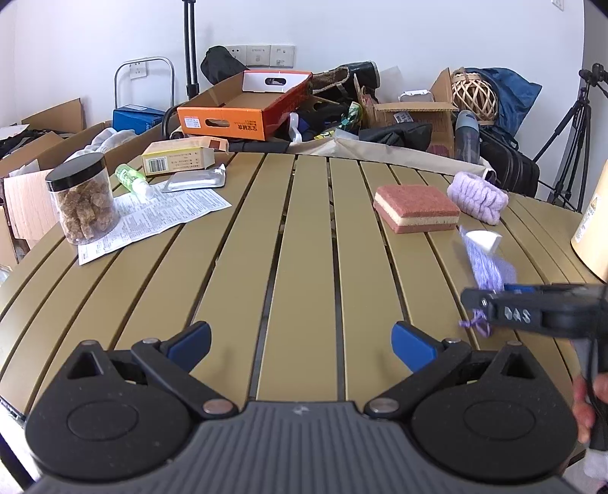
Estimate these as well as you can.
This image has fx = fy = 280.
how far away is the spot at (351, 385) from the camera in this shot
Answer in centimeters.
Answer:
18.3
What's the camera depth reading for the spot at (105, 332)? Answer in centimeters.
Answer:
19.4
Compare the depth of the spot at (220, 336) and the spot at (382, 134); which is closer to the camera?
Answer:
spot at (220, 336)
Out of the spot at (322, 255) and the spot at (401, 423), which one is the farther away?
Answer:
spot at (322, 255)
Depth of the spot at (317, 105) from the viewer? Answer in centimeters.
Answer:
73.6
what's the real distance the spot at (351, 385) to the spot at (322, 255)
Answer in centimeters.
Answer:
14.5
The spot at (220, 336) is how far from the spot at (105, 332)? Answer in centimeters.
Answer:
10.6
